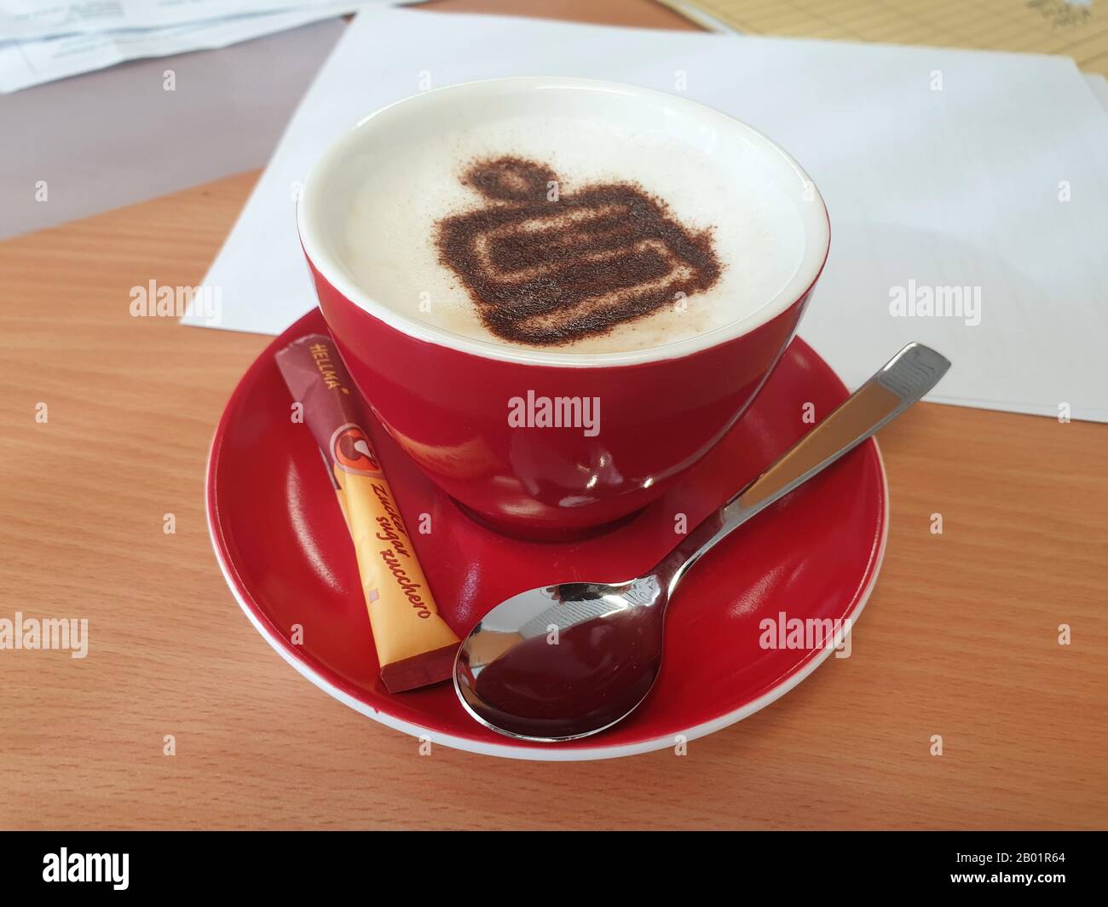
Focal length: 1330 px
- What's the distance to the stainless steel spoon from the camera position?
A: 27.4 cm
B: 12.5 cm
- A: 27.4 cm
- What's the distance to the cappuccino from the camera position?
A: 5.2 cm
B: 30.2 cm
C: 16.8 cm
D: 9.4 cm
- B: 30.2 cm
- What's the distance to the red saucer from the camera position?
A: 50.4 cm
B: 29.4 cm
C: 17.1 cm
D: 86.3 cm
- B: 29.4 cm
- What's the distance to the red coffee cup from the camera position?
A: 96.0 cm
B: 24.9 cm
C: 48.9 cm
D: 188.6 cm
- B: 24.9 cm
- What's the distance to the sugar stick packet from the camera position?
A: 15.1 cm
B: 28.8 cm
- B: 28.8 cm
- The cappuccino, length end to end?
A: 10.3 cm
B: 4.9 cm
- A: 10.3 cm
